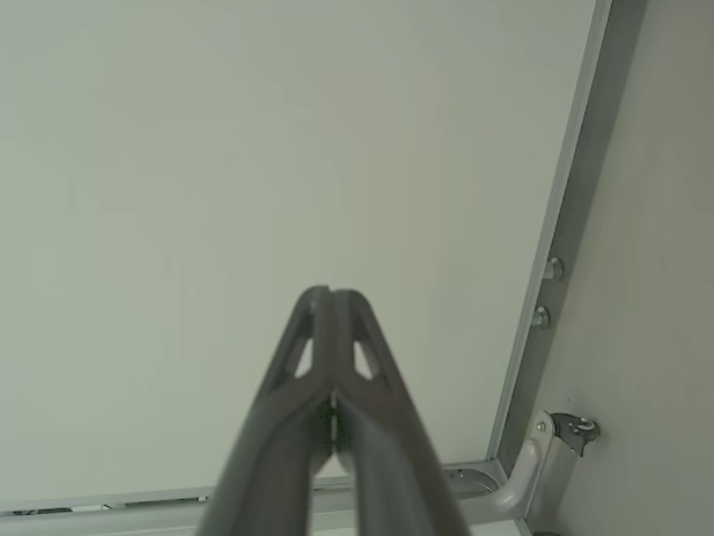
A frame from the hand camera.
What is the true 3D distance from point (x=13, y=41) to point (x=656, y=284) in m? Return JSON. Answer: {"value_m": 0.836}
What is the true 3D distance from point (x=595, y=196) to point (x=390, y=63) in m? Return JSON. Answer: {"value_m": 0.397}
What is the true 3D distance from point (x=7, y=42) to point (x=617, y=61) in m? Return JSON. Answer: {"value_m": 0.781}
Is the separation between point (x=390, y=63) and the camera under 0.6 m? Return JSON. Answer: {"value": false}
